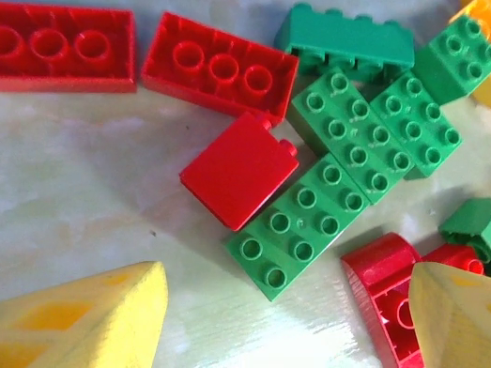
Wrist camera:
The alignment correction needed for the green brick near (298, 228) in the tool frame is 4 mm right and 40 mm down.
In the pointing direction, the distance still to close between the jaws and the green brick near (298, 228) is 55 mm.
